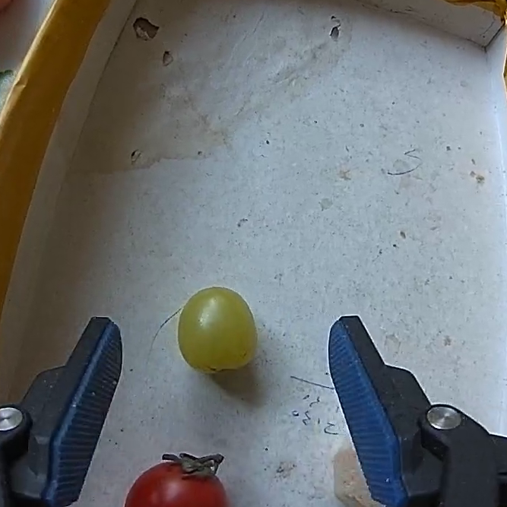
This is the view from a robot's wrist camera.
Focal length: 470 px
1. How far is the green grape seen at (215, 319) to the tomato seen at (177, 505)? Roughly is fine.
Roughly 54 millimeters.
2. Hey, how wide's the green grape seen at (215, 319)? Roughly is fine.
Roughly 22 millimeters.
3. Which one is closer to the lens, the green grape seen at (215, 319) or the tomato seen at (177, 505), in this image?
The tomato.
